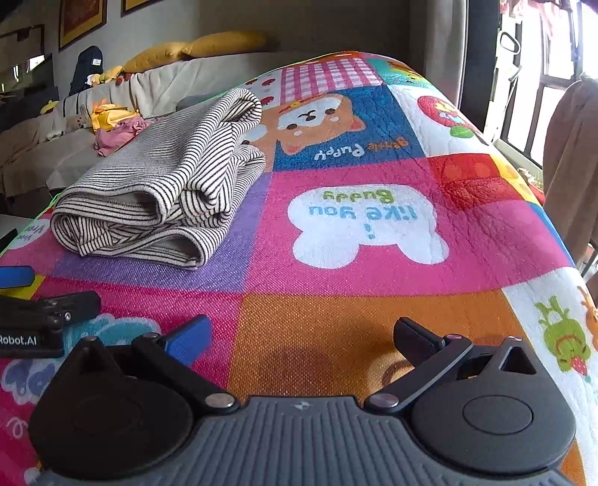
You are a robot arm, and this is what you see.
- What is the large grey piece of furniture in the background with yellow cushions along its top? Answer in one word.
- Sofa
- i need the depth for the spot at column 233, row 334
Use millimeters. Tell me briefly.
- That's 152 millimeters.
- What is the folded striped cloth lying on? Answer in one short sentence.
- The folded striped cloth is lying on a colourful patchwork mat.
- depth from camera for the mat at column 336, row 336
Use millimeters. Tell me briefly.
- Close to 153 millimeters.
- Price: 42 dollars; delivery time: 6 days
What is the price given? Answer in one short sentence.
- The price given is 42 dollars.
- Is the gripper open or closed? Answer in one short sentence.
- The gripper is open.
